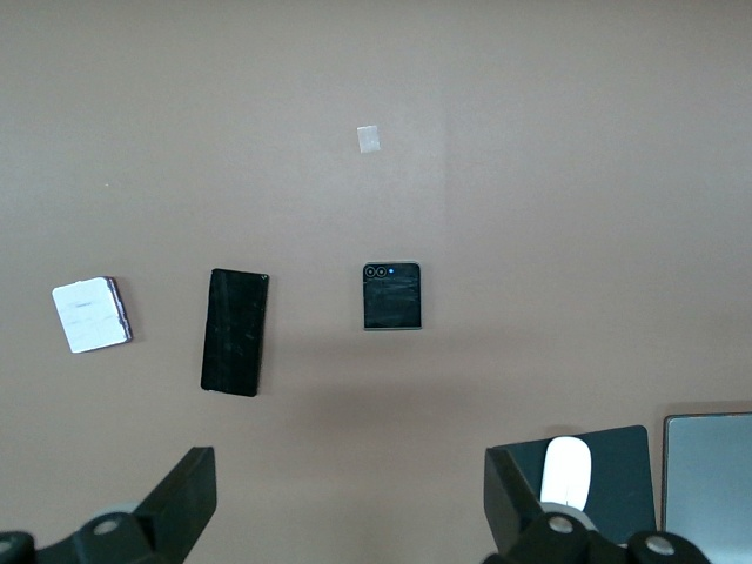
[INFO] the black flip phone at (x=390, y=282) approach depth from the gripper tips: 0.405 meters
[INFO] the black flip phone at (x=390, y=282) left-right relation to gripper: right
